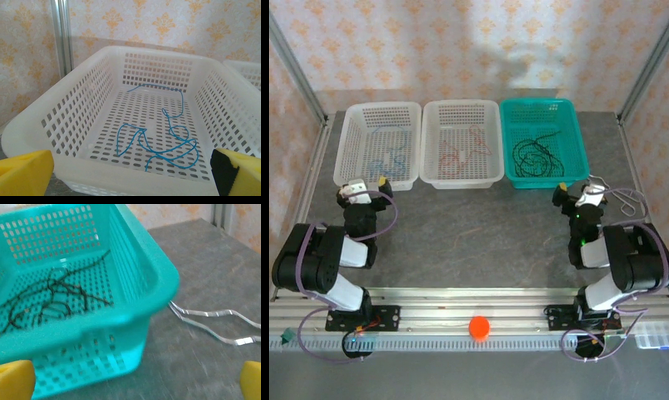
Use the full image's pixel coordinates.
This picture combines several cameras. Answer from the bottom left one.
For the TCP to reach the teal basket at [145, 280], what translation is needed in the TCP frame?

Right 1 centimetre, up 1 centimetre and forward 8 centimetres

